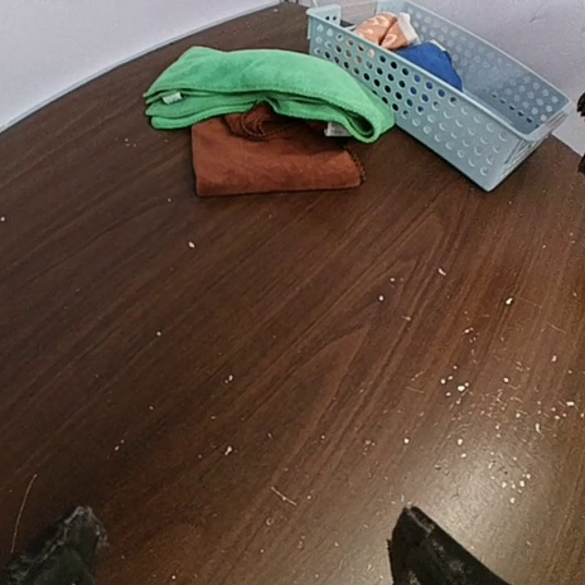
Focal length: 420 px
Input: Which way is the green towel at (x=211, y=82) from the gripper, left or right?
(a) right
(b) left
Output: b
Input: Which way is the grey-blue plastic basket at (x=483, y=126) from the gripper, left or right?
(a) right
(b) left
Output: a
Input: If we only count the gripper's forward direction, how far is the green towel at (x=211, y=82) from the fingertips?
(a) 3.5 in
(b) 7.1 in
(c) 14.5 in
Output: c
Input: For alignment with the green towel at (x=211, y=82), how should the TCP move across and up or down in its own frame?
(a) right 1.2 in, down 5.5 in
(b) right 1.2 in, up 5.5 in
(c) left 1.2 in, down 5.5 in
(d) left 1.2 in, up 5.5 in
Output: d
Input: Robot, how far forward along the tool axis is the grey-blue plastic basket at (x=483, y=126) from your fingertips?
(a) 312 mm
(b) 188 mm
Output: a
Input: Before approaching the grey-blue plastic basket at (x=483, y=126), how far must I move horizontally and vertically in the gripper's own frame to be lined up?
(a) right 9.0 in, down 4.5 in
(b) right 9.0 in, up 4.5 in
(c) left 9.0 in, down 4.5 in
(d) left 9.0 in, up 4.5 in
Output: b
